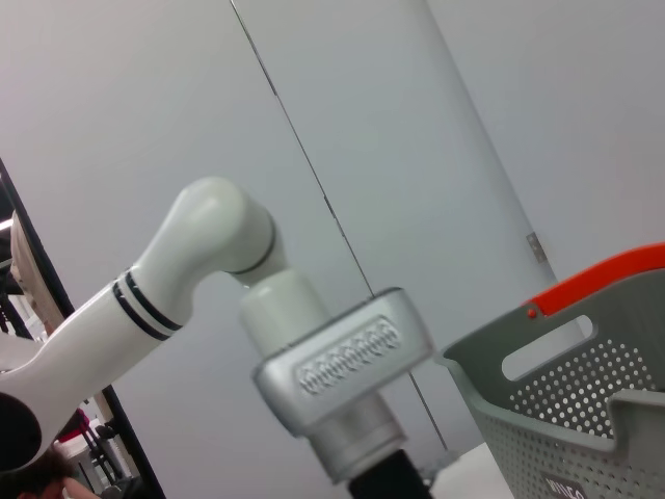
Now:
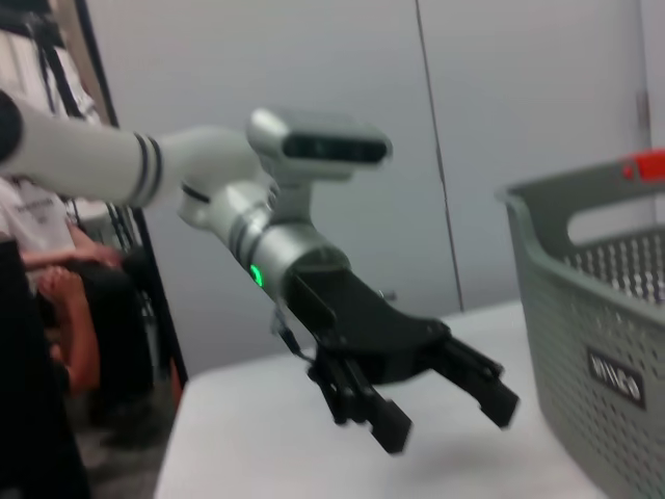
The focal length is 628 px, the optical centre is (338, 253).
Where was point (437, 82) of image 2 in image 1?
[366, 266]
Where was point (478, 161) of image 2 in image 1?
[420, 320]
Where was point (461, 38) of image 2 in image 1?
[375, 228]
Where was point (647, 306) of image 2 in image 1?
[563, 431]
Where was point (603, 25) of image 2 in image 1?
[482, 191]
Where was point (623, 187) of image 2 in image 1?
[534, 326]
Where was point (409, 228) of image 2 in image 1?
[379, 393]
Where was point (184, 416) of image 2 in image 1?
out of view
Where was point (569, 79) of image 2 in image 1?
[471, 237]
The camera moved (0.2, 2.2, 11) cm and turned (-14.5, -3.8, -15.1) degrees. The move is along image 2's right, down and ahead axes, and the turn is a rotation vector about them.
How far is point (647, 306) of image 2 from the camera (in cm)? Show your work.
Match in image 1: (563, 431)
Lens distortion: small
With the camera's turn undone = (563, 431) rotated by (14.5, 3.8, 15.1) degrees = (566, 327)
Disparity in x = 566 - 647 = -81 px
Pixels from centre = 566 - 338 = 228 px
Depth = (focal length * move right - pixels from centre * move ahead) / disparity = (628 * 0.2 - 228 * 11) / (-81) = (125.6 - 2508) / (-81) = -2382.4 / (-81) = 29.4 cm
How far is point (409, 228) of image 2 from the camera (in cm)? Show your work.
Match in image 1: (379, 393)
Lens distortion: small
With the camera's turn undone = (379, 393) rotated by (14.5, 3.8, 15.1) degrees = (403, 245)
Disparity in y = 245 - 228 = 17 px
Pixels from centre = 245 - 253 = -8 px
Depth = (focal length * move down - pixels from centre * move ahead) / disparity = (628 * 2.2 - (-8) * 11) / 17 = (1381.6 - (-88)) / 17 = 1469.6 / 17 = 86.4 cm
